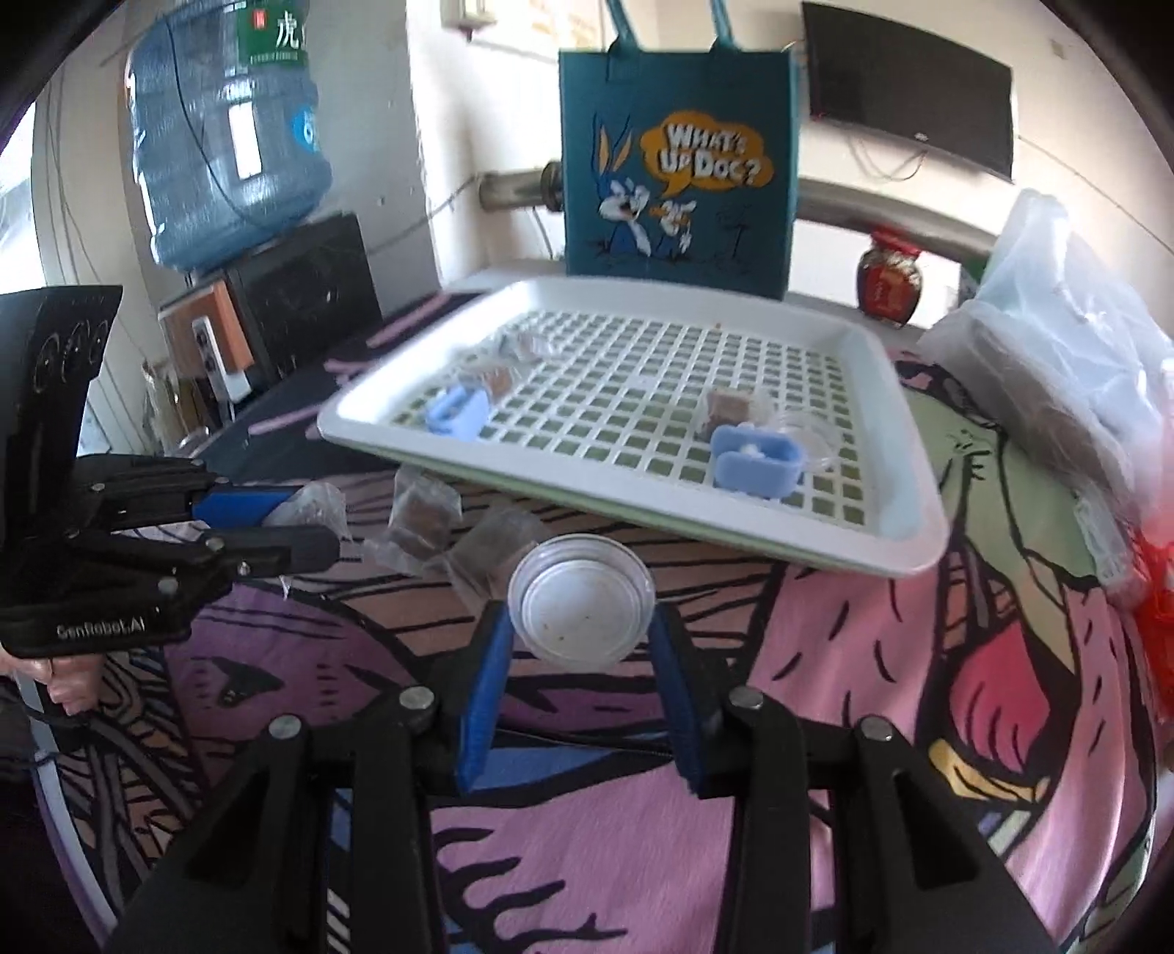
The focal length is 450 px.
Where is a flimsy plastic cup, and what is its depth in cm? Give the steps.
Position in the image: (582, 599)
Endpoints: (561, 669), (597, 536)
Size in pixels = √((597 − 561)² + (669 − 536)²) = 138 px
Physical size ≈ 4.0 cm
Distance from the camera = focal length × physical size ÷ size in pixels = 450 × 4.0 ÷ 138 = 13.0 cm
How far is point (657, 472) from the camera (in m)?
0.204
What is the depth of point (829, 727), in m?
0.071
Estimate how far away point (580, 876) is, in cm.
9.5
